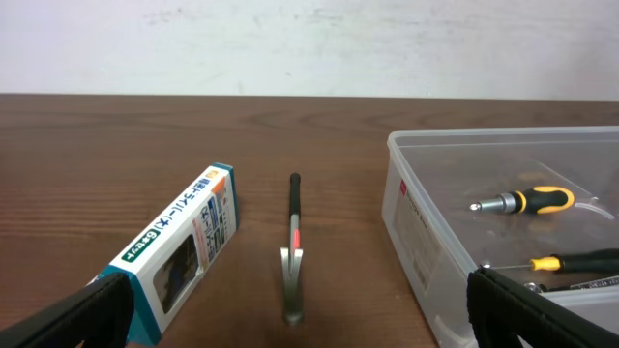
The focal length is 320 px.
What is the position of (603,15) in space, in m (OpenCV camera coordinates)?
(0.515, -0.281, 0.552)

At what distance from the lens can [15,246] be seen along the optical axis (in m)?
0.29

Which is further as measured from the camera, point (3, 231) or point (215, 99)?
point (215, 99)

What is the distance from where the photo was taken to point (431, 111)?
0.58m

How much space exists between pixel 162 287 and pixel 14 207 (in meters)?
0.25

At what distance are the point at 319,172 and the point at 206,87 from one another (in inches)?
12.25

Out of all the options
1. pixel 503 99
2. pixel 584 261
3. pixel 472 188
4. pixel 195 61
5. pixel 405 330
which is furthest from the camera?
pixel 503 99

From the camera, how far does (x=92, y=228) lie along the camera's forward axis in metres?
0.32

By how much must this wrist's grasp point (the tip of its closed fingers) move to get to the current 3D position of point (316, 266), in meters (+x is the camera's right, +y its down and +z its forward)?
(0.006, 0.053, 0.202)

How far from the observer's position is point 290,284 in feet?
0.78

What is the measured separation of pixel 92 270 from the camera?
0.914ft

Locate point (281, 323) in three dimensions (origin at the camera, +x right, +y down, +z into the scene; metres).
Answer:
(-0.024, 0.119, 0.250)

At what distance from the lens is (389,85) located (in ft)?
1.99

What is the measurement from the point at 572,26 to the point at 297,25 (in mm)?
494

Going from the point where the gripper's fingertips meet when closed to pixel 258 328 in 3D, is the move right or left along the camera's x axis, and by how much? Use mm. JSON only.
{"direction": "left", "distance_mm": 41}

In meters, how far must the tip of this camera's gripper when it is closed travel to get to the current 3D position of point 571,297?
0.17

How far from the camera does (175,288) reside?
9.35 inches

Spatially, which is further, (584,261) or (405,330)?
(584,261)

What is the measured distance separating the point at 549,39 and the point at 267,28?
0.51 m

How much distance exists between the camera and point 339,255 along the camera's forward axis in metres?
0.31

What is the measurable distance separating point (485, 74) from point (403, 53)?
0.571ft

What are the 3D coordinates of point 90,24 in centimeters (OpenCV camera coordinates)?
(-36.3, -24.6, 50.9)

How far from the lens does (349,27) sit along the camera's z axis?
1.762 feet

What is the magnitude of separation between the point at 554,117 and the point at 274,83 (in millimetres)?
533

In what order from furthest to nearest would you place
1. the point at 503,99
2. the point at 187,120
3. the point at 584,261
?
the point at 503,99 → the point at 187,120 → the point at 584,261

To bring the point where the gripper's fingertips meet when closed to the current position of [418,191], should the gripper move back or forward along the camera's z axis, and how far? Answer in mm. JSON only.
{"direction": "forward", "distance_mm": 145}
